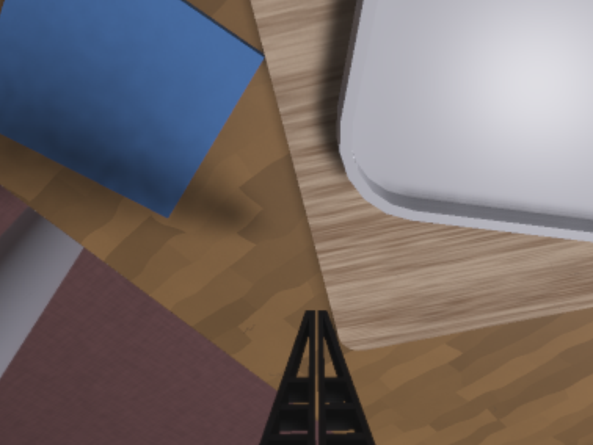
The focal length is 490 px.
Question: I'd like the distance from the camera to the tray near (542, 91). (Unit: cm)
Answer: Approximately 16.4 centimetres.

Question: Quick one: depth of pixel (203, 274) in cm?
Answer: I'd say 20.8 centimetres.

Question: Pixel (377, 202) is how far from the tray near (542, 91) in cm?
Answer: Around 6.7 centimetres, point to point.

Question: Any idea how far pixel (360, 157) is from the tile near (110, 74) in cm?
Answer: approx 8.6 centimetres

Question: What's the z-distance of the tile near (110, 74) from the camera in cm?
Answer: 16.1 centimetres from the camera.

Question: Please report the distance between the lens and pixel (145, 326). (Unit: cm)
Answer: It's 108.1 centimetres away.

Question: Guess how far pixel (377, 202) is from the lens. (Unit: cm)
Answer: 17.2 centimetres or so.

